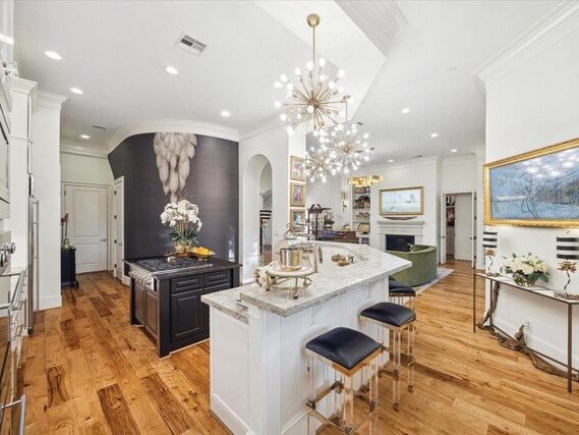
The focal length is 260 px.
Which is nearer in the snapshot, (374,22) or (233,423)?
(233,423)

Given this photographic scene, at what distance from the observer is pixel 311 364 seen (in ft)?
5.43

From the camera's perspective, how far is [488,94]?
127 inches

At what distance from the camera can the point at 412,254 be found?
5262mm

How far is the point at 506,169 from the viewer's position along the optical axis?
2961 mm

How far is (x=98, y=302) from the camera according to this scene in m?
4.57

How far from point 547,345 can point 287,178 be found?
404 centimetres

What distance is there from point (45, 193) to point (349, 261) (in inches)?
189

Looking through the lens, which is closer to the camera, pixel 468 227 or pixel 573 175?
pixel 573 175

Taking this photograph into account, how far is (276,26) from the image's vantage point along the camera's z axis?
2.52 m

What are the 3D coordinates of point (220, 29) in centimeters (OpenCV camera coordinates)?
(-67, -185, 257)

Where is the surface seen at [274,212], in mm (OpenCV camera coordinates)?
(-287, -102, 5159)

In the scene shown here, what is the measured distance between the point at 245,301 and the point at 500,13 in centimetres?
328

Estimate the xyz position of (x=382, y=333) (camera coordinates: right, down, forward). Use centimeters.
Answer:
(90, 112, 246)

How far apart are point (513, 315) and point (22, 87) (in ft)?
21.6

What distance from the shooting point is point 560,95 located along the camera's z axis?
235 centimetres

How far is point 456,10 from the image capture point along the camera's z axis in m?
2.22

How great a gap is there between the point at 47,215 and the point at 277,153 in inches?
152

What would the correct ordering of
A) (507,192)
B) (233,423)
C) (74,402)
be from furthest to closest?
(507,192) > (74,402) > (233,423)

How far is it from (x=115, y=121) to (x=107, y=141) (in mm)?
1576

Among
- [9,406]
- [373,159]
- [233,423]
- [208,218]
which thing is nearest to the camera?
[9,406]

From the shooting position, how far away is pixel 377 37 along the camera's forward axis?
7.84 ft

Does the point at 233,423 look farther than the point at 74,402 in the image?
No
